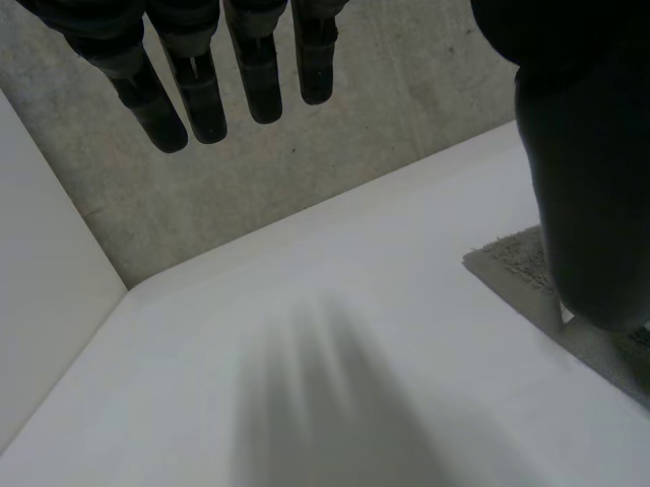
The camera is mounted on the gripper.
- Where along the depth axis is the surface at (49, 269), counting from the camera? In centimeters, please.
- 50.6 cm.
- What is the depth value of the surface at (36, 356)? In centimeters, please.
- 42.7 cm.
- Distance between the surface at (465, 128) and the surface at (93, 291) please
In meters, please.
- 0.655 m.
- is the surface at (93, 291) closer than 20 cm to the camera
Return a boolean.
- False
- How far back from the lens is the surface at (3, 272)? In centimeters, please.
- 43.3 cm.
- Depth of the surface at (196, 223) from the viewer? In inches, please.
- 26.5 in.
